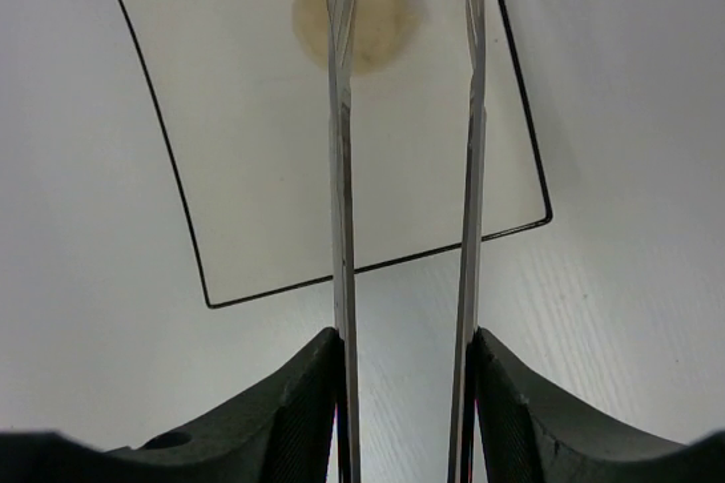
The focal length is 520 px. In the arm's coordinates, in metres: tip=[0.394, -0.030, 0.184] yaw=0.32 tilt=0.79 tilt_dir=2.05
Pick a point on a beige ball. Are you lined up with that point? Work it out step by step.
Beige ball: pixel (383, 16)
Going straight down, the gripper lands at: (450, 276)
Error right in the picture ≈ -0.036 m
Error up in the picture ≈ 0.151 m
Picture right, in the arm's axes = (cos(yaw), sin(yaw)) = (cos(0.32), sin(0.32)) = (0.949, 0.315)
Picture up, in the arm's axes = (-sin(yaw), cos(yaw)) = (-0.315, 0.949)
Move = error right * picture right + error up * picture up = -0.036 * (0.949, 0.315) + 0.151 * (-0.315, 0.949) = (-0.082, 0.132) m
New position = tip + move = (0.394, -0.030) + (-0.082, 0.132) = (0.312, 0.102) m
Length of the move = sqrt((-0.082)^2 + 0.132^2) = 0.155 m
Lined up (within 0.02 m)? 0.155 >= 0.02, so no
